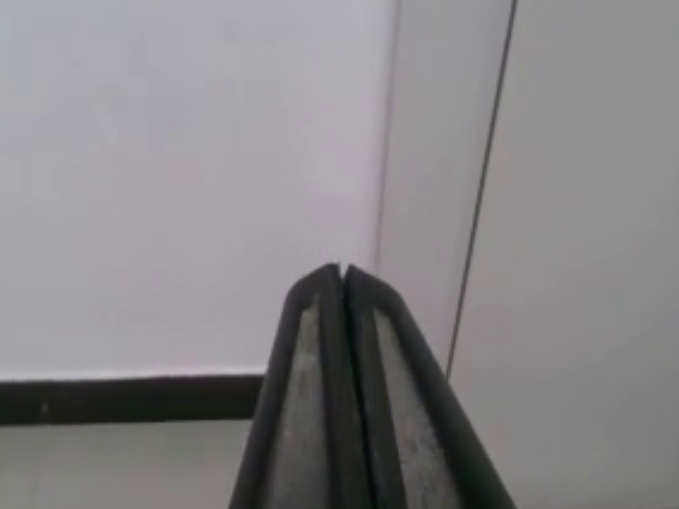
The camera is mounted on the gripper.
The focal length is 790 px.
Operator: What's the range from the camera to the spot at pixel 291,154?
Robot: The spot at pixel 291,154 lies at roughly 659 millimeters from the camera.
Operator: What's the range from the camera to the spot at pixel 164,162?
Robot: The spot at pixel 164,162 lies at roughly 649 millimeters from the camera.
Operator: What's the range from the camera to the spot at pixel 411,118?
Robot: The spot at pixel 411,118 lies at roughly 413 millimeters from the camera.
Operator: What's the range from the camera to the spot at pixel 221,27?
Robot: The spot at pixel 221,27 lies at roughly 599 millimeters from the camera.
Operator: What's the range from the camera to the spot at pixel 586,397?
Robot: The spot at pixel 586,397 lies at roughly 539 millimeters from the camera.
Operator: What's the range from the camera to the spot at pixel 565,346?
Robot: The spot at pixel 565,346 lies at roughly 506 millimeters from the camera.
